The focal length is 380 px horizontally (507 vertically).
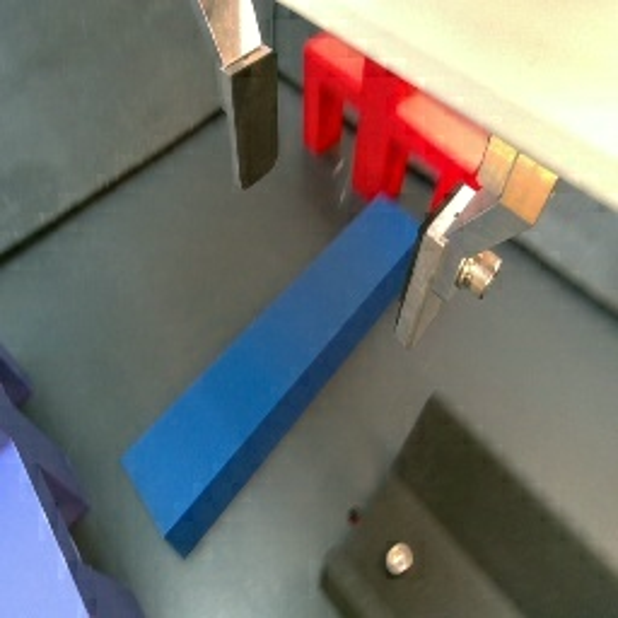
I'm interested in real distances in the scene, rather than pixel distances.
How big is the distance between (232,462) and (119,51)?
27.8cm

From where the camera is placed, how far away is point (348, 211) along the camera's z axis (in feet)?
1.015

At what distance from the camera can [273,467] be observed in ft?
0.697

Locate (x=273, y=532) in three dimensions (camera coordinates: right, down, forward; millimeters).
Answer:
(-14, 86, 196)

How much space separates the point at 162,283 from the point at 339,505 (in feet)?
0.549

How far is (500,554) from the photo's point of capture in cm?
17.8

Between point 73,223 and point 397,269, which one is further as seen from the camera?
point 73,223

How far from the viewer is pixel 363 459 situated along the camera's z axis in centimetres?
21.5

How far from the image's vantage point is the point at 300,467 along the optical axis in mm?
212

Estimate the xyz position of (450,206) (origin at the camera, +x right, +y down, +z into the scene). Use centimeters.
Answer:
(4.5, -2.4, 11.3)

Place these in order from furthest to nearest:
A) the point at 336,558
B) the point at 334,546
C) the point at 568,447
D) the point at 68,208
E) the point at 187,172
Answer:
the point at 187,172 > the point at 68,208 > the point at 568,447 > the point at 334,546 > the point at 336,558

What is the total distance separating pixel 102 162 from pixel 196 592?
25.7 cm

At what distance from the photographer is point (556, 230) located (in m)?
0.273

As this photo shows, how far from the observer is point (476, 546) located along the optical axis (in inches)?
7.21

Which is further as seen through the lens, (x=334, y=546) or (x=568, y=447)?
(x=568, y=447)

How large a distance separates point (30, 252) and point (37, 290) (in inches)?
1.31

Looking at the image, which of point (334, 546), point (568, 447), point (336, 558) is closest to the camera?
point (336, 558)

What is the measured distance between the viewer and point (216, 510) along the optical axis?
0.629 ft

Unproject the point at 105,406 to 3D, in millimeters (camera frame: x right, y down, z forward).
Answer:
(-119, 43, 227)

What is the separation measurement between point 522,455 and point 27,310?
1.074 feet

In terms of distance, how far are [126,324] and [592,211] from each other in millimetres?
328

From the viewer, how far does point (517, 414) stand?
0.749 ft

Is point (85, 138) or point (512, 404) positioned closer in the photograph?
point (512, 404)
